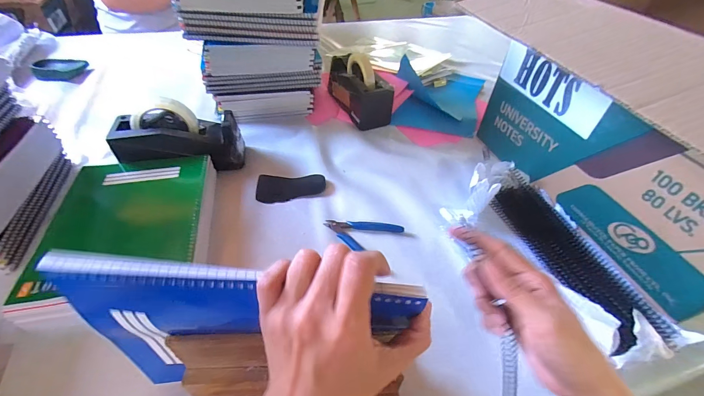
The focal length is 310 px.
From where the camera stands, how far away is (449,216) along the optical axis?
0.503 meters

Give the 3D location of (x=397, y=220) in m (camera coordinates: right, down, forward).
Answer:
(0.076, 0.037, 0.523)

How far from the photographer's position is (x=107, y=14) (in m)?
1.054

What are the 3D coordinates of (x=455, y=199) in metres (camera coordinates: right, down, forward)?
(0.179, 0.003, 0.544)

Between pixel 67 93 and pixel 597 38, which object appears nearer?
pixel 597 38

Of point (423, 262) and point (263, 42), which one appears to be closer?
point (423, 262)

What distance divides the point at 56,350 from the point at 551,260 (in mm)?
650

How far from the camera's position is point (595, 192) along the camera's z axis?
44.9cm

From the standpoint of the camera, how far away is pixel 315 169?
23.44 inches

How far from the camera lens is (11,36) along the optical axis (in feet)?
2.724

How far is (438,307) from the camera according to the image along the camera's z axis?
418mm

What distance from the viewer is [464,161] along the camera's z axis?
0.617m

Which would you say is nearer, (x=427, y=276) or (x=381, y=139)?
(x=427, y=276)

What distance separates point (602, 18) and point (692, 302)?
13.74 inches

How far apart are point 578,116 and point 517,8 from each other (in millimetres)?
174

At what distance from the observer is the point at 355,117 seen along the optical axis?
689 mm

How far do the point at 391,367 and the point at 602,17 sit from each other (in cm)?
45.8

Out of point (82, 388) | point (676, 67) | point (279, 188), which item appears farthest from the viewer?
point (279, 188)

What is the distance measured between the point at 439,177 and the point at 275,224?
0.311m

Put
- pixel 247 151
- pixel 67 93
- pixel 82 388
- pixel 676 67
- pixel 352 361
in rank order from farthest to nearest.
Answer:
pixel 67 93 > pixel 247 151 > pixel 82 388 > pixel 676 67 > pixel 352 361

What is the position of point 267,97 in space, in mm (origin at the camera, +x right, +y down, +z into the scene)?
(-189, -225, 702)

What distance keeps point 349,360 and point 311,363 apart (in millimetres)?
21

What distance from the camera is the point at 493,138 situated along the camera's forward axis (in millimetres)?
622
